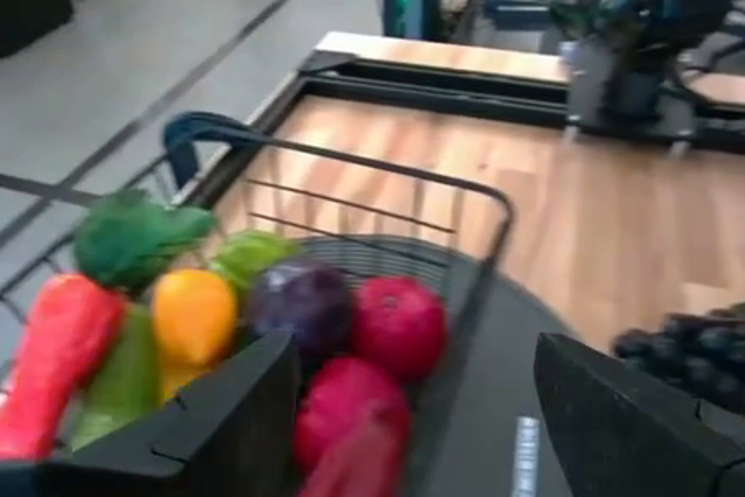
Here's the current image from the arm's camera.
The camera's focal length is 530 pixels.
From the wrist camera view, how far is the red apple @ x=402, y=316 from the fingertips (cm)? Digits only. 21.2
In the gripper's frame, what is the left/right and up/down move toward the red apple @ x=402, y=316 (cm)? right 0.3, down 8.4
